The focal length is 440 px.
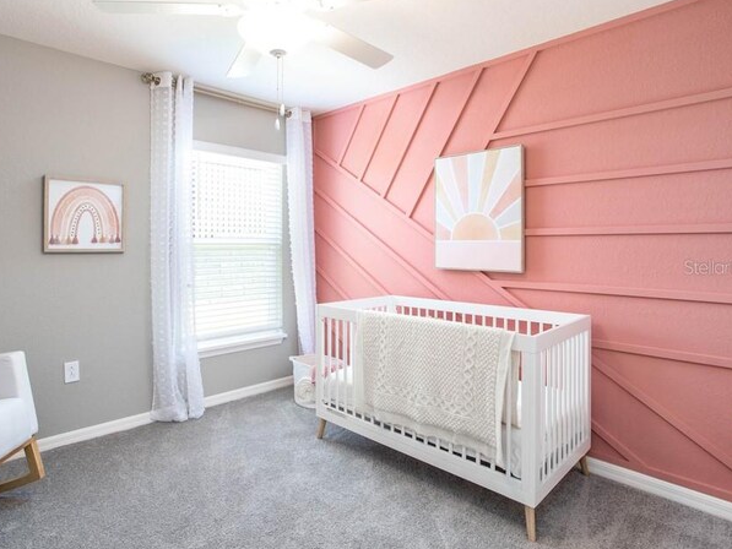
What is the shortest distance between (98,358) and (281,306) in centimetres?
127

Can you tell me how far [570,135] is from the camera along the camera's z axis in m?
2.19

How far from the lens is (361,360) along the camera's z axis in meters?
2.20

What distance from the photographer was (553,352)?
1.76m

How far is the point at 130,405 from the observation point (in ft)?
9.00

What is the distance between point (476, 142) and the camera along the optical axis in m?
2.55

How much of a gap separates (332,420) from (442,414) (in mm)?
808

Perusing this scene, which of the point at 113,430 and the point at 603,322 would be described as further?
the point at 113,430

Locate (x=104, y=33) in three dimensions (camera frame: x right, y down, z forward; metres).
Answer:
(-1.30, -1.20, 2.21)

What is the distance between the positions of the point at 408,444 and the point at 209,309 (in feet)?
5.73

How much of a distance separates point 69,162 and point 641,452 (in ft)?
10.7

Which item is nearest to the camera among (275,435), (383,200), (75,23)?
(75,23)

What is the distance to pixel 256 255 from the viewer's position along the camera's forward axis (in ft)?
11.0

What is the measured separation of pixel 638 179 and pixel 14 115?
3082 mm

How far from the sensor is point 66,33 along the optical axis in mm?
2219

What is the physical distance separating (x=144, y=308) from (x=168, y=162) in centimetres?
92

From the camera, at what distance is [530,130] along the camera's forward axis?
2315 mm

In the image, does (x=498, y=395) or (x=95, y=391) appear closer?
(x=498, y=395)

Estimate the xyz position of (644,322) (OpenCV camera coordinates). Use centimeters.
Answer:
(126, 22, 200)

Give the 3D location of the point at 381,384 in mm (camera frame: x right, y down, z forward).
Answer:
(77, 521, 2119)

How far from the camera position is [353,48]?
166 centimetres

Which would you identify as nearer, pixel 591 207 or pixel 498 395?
pixel 498 395

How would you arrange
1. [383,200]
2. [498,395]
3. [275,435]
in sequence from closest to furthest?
[498,395]
[275,435]
[383,200]
